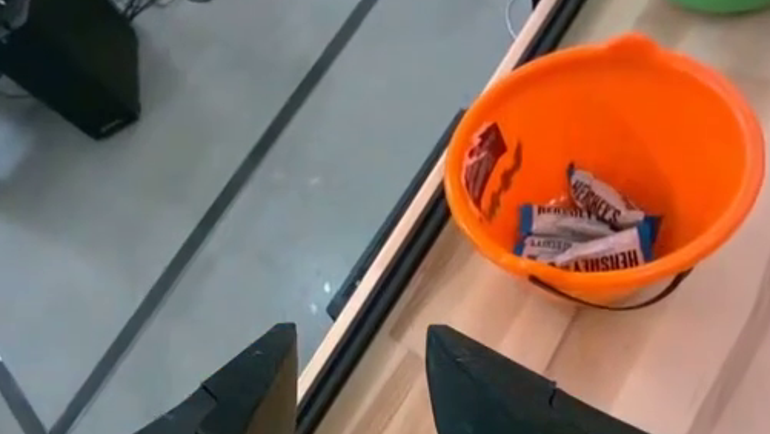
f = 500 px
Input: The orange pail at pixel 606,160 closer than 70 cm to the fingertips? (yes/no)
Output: Yes
